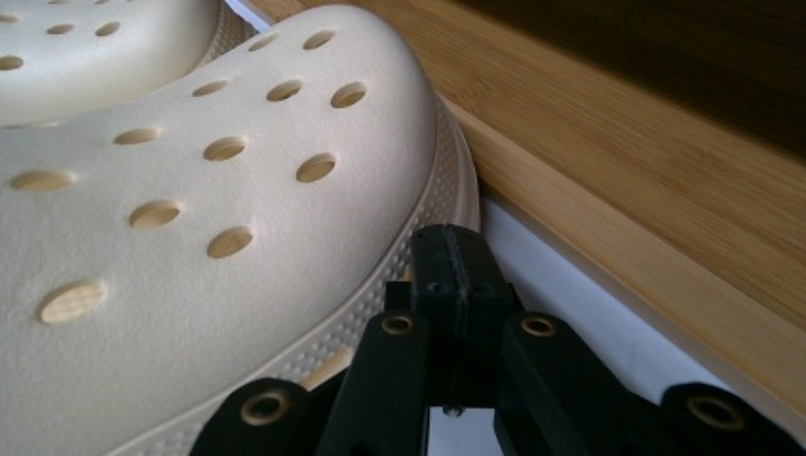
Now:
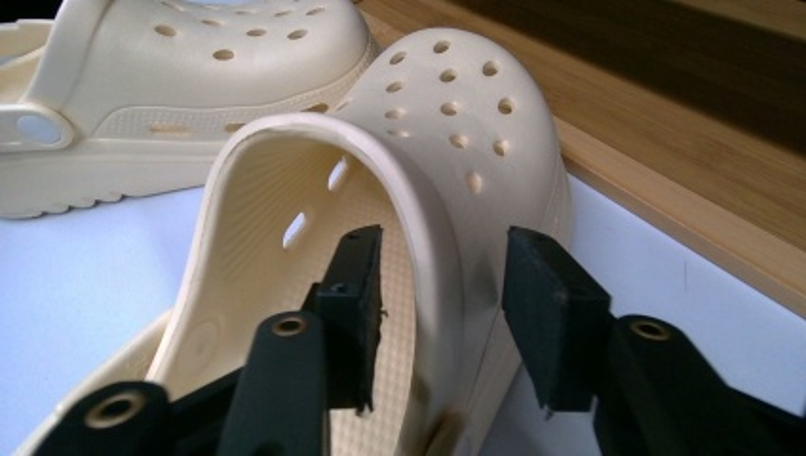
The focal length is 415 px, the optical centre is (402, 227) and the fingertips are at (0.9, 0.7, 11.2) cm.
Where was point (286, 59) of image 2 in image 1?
[87, 65]
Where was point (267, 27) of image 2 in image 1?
[76, 21]
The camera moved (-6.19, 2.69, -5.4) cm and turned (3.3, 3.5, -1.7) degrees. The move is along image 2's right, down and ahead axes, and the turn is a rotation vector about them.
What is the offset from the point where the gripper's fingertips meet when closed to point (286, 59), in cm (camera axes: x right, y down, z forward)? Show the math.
In image 1: (87, 65)
Lens distortion: small
With the camera's turn undone = (87, 65) rotated by (-3.3, -3.5, 1.7) degrees = (57, 75)
Shift in x = 57 - 286 = -229 px
Pixels from centre = 57 - 402 = -345 px
Depth = (focal length * move right - pixels from centre * move ahead) / shift = (415 * (-6.19) - (-345) * (-5.4)) / (-229) = (-2568.85 - 1863) / (-229) = -4431.85 / (-229) = 19.4 cm
Right of the camera = (x - centre x) * depth / focal length = (286 - 402) * 19.4 / 415 = -5.4 cm
Down from the camera = (y - centre y) * depth / focal length = (59 - 227) * 19.4 / 415 = -7.9 cm
From the fingertips = (right, down, depth) - fingertips = (-5.4, -7.9, 19.4) - (0.9, 0.7, 11.2) = (-6.3, -8.6, 8.2) cm
Between the fingers? no
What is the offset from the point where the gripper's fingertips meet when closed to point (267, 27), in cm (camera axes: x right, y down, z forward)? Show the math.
In image 1: (76, 21)
Lens distortion: small
With the camera's turn undone = (76, 21) rotated by (-3.3, -3.5, 1.7) degrees = (49, 30)
Shift in x = 49 - 267 = -218 px
Pixels from centre = 49 - 402 = -353 px
Depth = (focal length * move right - pixels from centre * move ahead) / shift = (415 * (-6.19) - (-353) * (-5.4)) / (-218) = (-2568.85 - 1906.2) / (-218) = -4475.05 / (-218) = 20.5 cm
Right of the camera = (x - centre x) * depth / focal length = (267 - 402) * 20.5 / 415 = -6.7 cm
Down from the camera = (y - centre y) * depth / focal length = (27 - 227) * 20.5 / 415 = -9.9 cm
From the fingertips = (right, down, depth) - fingertips = (-6.7, -9.9, 20.5) - (0.9, 0.7, 11.2) = (-7.6, -10.6, 9.3) cm
Between the fingers? no
